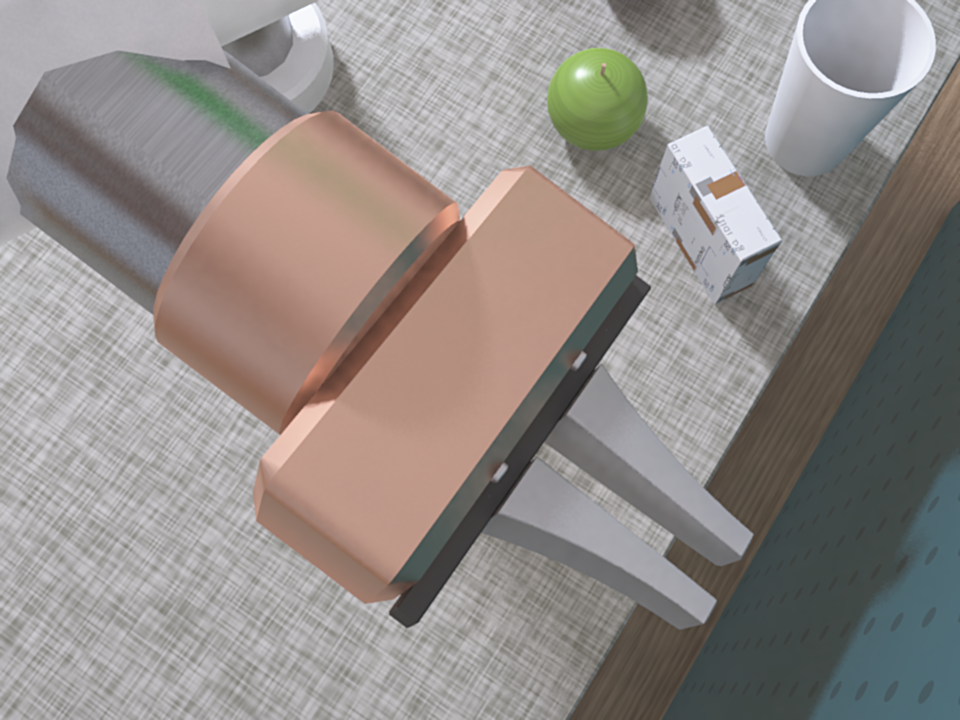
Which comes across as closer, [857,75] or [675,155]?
[675,155]

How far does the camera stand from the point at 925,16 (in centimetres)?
58.4

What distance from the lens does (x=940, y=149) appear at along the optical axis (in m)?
1.436

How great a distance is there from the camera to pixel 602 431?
0.804 ft

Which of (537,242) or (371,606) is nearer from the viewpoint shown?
(537,242)

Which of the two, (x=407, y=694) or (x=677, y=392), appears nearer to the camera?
(x=407, y=694)

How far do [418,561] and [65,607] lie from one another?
458mm

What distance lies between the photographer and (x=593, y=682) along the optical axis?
123.0 centimetres

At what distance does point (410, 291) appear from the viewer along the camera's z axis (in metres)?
0.237

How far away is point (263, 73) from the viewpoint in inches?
26.07

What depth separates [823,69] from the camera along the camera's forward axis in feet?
2.162

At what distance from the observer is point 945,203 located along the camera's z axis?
1.412m

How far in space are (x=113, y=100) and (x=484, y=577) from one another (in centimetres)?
43.2

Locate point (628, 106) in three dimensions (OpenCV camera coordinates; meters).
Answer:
(0.091, -0.156, 0.640)

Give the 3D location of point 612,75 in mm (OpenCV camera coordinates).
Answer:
(81, -174, 637)

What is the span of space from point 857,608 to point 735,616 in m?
0.429

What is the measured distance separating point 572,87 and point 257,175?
452 mm
